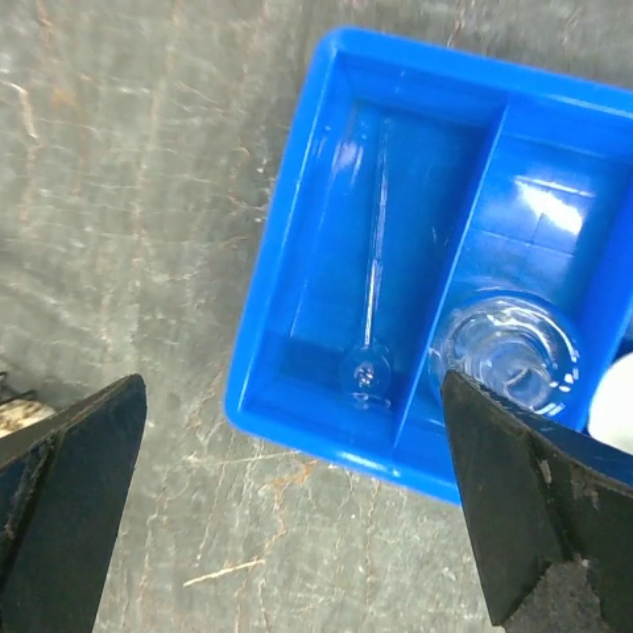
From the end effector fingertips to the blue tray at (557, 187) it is 22.8 centimeters.
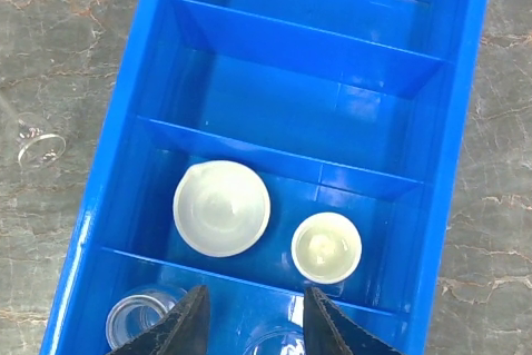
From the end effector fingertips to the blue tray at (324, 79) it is 23.6 centimeters.
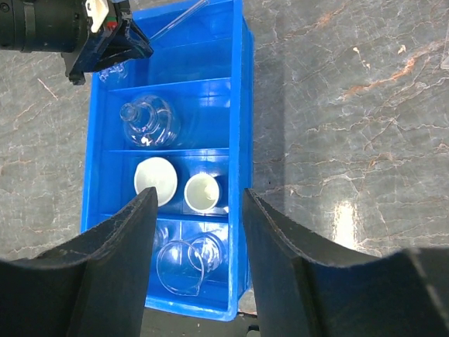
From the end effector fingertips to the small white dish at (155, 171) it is 26.6 centimeters.
